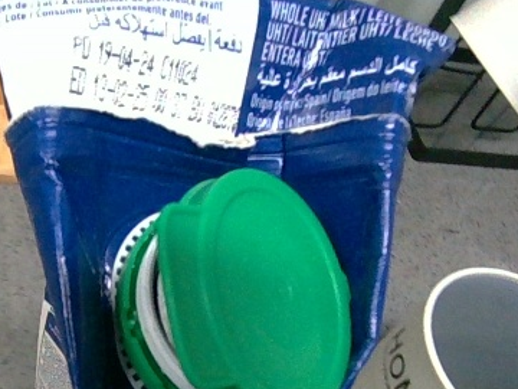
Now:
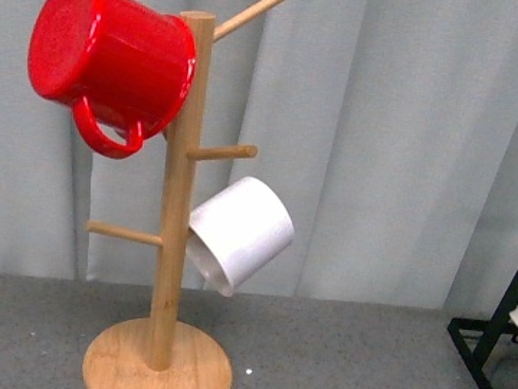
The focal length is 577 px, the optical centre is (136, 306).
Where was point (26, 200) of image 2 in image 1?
out of view
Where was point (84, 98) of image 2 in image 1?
out of view
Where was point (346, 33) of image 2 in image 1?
out of view
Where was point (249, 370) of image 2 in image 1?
hidden
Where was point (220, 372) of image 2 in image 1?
hidden
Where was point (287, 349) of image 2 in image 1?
hidden
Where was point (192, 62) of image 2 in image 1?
out of view
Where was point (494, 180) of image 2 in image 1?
out of view
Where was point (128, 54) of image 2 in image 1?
out of view
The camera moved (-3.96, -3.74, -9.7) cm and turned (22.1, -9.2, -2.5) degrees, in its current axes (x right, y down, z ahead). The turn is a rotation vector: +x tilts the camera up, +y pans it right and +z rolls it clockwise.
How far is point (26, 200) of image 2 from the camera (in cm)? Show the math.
Same point in image 1: out of view, so can't triangulate
Estimated depth ≈ 56.5 cm
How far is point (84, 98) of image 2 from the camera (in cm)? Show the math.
Same point in image 1: out of view, so can't triangulate
Estimated depth ≈ 30.4 cm
